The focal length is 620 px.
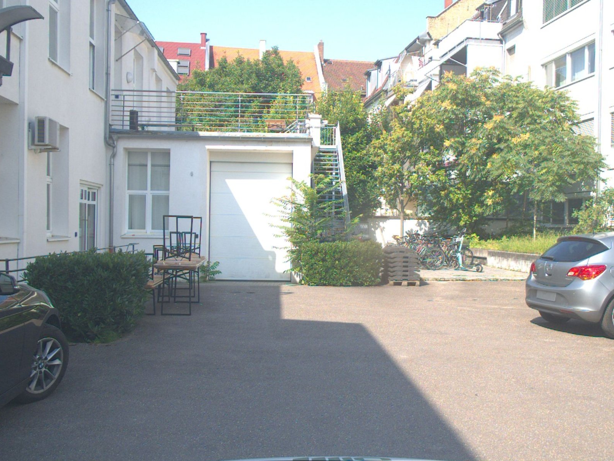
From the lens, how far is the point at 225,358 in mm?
6864

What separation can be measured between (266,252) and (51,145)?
776cm

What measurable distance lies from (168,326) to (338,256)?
7.38m

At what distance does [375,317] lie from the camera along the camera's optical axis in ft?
34.1

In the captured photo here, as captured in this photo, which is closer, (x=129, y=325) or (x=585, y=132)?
(x=129, y=325)

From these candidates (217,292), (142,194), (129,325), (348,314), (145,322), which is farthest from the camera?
(142,194)

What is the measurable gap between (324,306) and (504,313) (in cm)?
330

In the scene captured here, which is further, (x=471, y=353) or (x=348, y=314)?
(x=348, y=314)

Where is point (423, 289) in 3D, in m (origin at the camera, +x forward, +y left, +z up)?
(15.46, -2.90, -1.41)

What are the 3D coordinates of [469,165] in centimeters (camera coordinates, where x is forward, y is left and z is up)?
(2427, -636, 244)

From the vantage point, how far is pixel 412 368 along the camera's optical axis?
21.7 ft

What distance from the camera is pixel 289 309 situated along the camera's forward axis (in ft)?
36.5

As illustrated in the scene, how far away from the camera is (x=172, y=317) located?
32.0 ft

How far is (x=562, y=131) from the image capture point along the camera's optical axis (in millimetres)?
22182

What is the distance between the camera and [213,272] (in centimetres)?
1772

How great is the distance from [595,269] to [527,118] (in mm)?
16179

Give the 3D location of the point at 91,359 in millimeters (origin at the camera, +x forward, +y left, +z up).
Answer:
(6670, 2309, -1319)

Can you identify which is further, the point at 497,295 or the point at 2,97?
the point at 497,295

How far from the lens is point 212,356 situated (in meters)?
7.04

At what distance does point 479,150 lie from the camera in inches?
940

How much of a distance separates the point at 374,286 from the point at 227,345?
28.5ft

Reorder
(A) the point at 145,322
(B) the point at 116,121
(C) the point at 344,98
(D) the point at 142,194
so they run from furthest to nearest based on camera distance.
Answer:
(C) the point at 344,98 > (B) the point at 116,121 > (D) the point at 142,194 > (A) the point at 145,322

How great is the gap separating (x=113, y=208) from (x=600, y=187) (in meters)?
18.7
